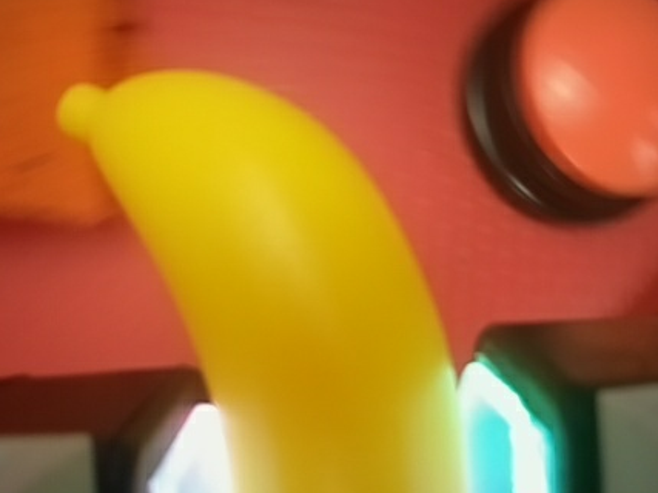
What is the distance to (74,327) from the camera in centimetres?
16.7

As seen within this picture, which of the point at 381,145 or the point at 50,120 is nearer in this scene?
the point at 50,120

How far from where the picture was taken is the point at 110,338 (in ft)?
0.55

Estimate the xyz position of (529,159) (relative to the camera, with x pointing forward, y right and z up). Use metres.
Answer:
(0.159, 0.064, 0.028)

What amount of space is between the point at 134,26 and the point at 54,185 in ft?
0.22

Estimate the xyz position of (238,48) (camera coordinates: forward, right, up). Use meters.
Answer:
(0.172, -0.031, 0.068)

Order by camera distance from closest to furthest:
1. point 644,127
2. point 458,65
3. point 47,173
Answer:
point 47,173
point 644,127
point 458,65

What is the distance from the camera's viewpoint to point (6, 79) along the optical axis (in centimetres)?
13.2

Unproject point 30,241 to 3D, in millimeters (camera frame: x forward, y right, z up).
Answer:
(164, -98, 2)

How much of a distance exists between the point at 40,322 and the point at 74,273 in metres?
0.02

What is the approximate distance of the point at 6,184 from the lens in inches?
5.00

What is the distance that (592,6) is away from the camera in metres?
0.15

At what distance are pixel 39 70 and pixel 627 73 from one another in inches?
6.81

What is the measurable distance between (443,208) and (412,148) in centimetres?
2.4

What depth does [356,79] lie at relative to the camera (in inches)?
6.99

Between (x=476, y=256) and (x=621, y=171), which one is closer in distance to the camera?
(x=621, y=171)

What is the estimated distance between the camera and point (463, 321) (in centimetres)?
18.3

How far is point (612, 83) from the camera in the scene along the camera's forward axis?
0.15 m

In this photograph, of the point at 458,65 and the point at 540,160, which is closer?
the point at 540,160

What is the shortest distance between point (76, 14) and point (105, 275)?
81mm

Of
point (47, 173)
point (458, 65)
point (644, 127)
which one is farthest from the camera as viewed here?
point (458, 65)

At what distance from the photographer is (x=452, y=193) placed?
183 mm

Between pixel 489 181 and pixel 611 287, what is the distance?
6.5 cm
